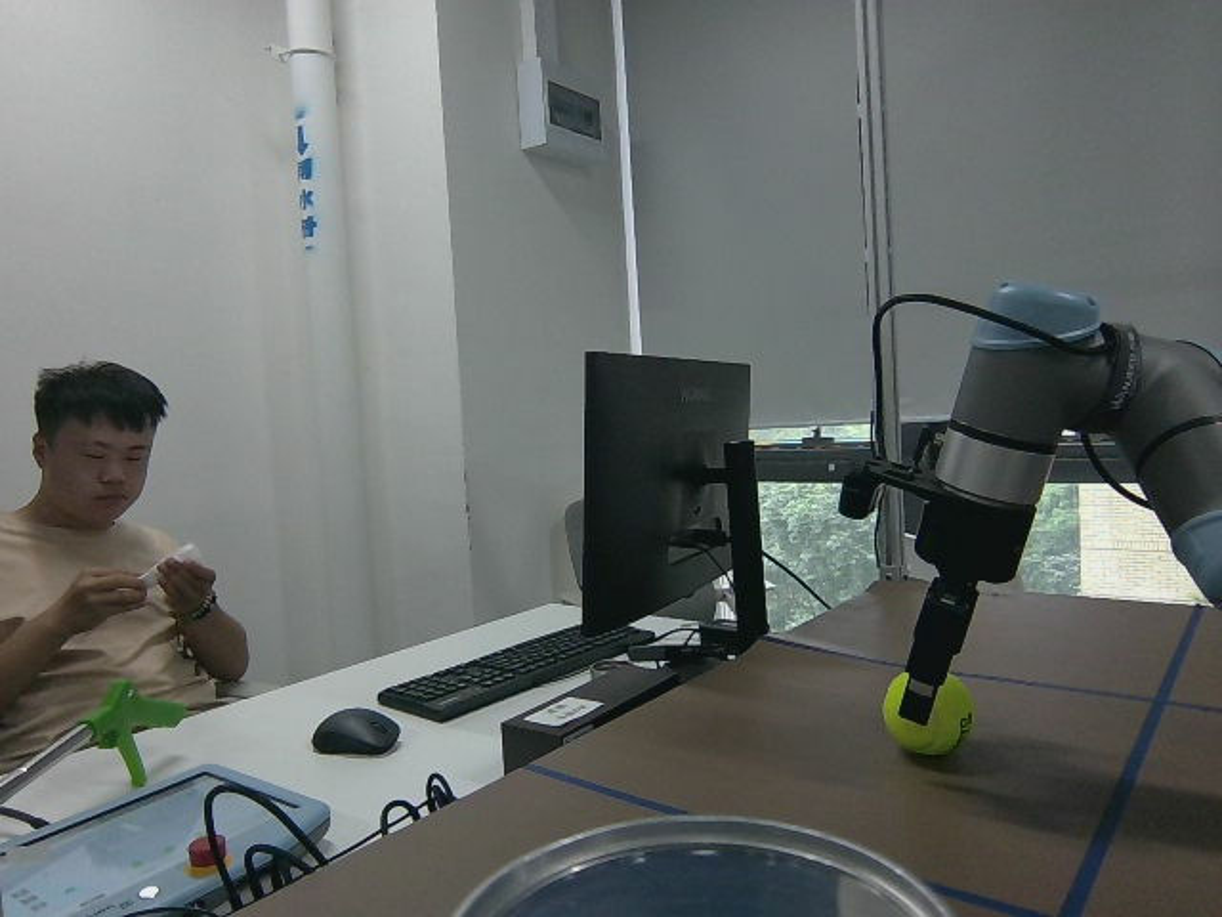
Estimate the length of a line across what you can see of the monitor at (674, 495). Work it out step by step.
Physical size ~ 31.4 cm
Opposite edges: (674, 358), (674, 602)
Size in the image = 602 - 358 = 244 px
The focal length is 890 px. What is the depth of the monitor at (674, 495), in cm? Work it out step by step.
Distance = focal length * physical size / size in the image = 890 * 31.4 / 244 = 114.5 cm
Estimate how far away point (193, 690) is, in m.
1.424
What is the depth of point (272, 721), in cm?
115.1
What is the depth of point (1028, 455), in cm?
60.4
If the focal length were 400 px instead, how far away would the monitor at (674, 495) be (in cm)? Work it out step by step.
Distance = focal length * physical size / size in the image = 400 * 31.4 / 244 = 51.5 cm
